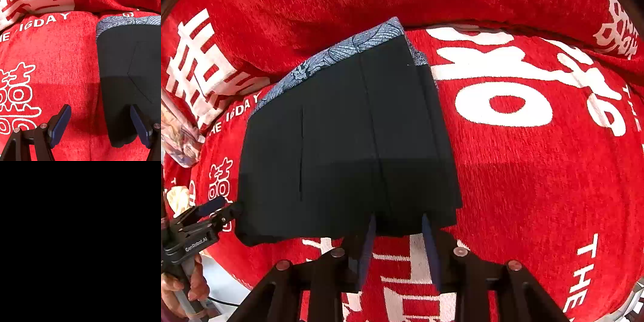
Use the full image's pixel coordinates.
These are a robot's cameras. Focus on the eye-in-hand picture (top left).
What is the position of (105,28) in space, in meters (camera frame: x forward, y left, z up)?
(0.147, -0.038, 0.086)

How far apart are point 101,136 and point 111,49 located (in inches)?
6.19

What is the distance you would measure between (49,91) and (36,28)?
6.76 inches

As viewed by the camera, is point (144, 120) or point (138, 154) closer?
point (144, 120)

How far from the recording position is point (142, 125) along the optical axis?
67 millimetres

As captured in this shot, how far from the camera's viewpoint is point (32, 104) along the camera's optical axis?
0.600 feet

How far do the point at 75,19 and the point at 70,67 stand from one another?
0.134 m

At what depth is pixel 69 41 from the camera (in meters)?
0.213

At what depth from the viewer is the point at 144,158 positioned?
0.139 meters

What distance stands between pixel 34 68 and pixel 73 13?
0.175m

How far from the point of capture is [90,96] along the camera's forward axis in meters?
0.185

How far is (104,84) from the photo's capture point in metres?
0.130

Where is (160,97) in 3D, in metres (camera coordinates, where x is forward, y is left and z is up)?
(0.103, -0.106, -0.025)

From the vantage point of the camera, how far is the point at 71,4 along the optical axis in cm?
22.0

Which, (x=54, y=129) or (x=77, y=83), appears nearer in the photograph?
(x=54, y=129)

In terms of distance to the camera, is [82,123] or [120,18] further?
[82,123]

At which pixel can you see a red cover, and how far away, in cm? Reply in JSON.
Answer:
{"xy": [60, 59], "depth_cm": 20.2}

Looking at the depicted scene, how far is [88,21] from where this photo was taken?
0.228 meters

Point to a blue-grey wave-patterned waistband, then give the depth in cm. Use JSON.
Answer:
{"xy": [146, 21], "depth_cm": 12.5}
